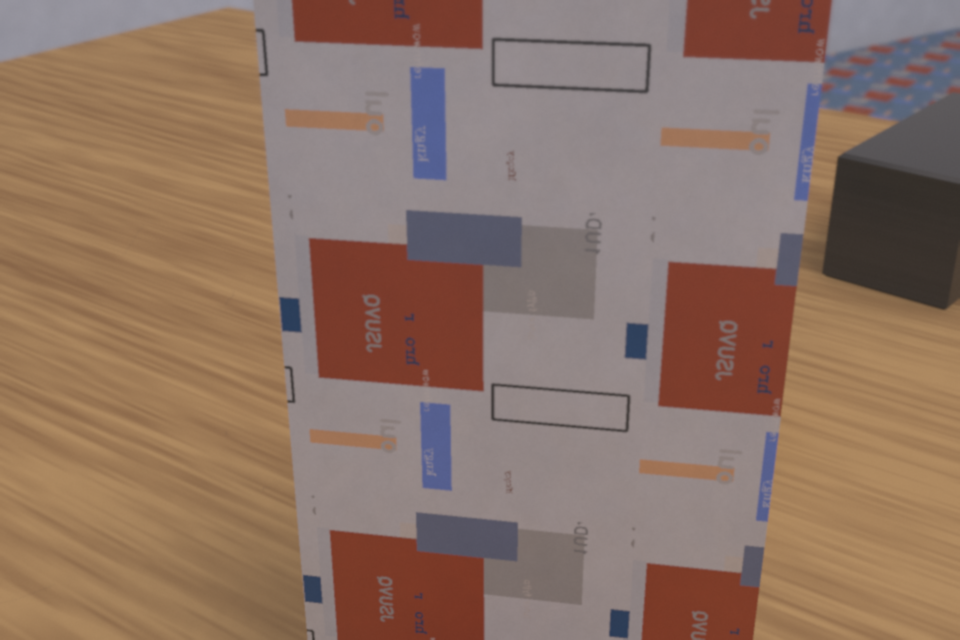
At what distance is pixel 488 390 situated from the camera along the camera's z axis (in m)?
0.207

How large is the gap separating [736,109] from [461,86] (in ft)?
0.135

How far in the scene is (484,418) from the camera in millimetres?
209

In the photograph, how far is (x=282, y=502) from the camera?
0.345 m

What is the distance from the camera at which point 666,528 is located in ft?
0.698

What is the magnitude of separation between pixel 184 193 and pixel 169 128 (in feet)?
0.347

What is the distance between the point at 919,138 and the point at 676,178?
0.328m

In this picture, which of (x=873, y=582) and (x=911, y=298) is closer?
(x=873, y=582)

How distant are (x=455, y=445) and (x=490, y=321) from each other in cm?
2.6

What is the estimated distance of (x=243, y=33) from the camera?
860 millimetres

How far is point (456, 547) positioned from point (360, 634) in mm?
30

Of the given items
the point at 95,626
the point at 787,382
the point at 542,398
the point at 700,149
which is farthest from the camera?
the point at 787,382

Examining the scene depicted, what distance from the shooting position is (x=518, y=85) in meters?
0.182

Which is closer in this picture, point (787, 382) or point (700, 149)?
point (700, 149)

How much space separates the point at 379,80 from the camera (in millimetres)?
186

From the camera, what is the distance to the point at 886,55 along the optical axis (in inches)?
148.22

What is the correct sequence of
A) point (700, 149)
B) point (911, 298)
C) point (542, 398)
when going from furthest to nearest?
point (911, 298) → point (542, 398) → point (700, 149)

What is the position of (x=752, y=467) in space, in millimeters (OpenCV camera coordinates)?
(46, 25, 204)

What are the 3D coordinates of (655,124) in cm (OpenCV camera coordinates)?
(2.6, -2.9, 18.1)

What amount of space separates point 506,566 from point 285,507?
135 mm

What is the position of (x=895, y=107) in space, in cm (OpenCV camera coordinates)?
(111.8, -57.2, 326.3)

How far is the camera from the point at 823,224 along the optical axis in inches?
20.98

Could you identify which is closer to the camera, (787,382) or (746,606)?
(746,606)
